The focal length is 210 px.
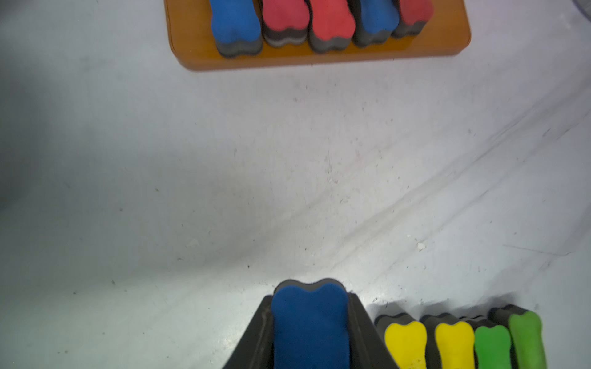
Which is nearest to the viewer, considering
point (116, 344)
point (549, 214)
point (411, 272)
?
point (116, 344)

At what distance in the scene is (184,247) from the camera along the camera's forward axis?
162 millimetres

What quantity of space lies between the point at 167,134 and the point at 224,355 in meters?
0.169

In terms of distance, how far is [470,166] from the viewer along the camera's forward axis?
21.5cm

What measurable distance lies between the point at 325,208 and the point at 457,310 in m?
0.159

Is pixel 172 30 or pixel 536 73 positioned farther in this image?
pixel 536 73

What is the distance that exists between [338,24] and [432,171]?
153 millimetres

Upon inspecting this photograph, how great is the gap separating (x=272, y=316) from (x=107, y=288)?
5.89 inches

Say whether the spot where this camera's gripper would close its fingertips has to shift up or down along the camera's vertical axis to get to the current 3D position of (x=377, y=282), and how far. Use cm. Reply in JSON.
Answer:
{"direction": "down", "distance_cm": 3.1}

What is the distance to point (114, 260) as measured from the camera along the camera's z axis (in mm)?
153

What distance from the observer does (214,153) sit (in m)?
0.172

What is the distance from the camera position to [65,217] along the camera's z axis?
15.0cm

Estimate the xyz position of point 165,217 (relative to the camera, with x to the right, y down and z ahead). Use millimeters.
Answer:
(-109, 23, 161)

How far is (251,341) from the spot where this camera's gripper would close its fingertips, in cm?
3.1

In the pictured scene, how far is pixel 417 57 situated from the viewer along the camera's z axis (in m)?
0.213

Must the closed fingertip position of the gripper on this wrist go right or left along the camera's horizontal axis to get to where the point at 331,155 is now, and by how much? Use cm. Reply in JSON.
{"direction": "right", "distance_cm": 2.4}

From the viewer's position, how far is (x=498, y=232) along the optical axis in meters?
0.215

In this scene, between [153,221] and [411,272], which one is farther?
[411,272]

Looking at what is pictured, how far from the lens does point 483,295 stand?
205mm

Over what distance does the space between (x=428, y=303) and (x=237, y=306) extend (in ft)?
0.566

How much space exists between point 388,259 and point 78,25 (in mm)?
312

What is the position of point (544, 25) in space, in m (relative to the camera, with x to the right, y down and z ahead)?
(0.289, -0.183, 0.250)

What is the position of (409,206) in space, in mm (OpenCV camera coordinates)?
(99, 18, 199)

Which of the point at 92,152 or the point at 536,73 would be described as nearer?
the point at 92,152

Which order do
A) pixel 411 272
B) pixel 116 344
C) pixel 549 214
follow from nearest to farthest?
1. pixel 116 344
2. pixel 411 272
3. pixel 549 214

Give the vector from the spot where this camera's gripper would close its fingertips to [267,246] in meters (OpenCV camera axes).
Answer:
(-0.031, -0.003, 0.078)

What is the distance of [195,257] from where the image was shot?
0.534ft
